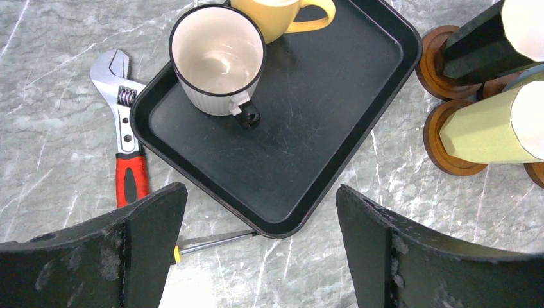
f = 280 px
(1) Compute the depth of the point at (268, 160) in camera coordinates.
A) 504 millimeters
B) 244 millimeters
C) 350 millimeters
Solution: C
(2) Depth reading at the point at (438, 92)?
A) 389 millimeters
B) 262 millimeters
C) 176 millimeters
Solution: A
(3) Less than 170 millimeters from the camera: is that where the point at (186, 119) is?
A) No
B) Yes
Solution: A
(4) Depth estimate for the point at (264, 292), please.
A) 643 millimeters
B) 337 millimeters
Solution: B
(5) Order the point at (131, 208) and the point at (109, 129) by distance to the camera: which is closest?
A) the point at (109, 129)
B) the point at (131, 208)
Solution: B
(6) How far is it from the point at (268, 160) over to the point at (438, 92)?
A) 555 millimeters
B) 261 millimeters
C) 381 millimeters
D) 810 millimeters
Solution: B
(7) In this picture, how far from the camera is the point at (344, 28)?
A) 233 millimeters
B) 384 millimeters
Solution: B
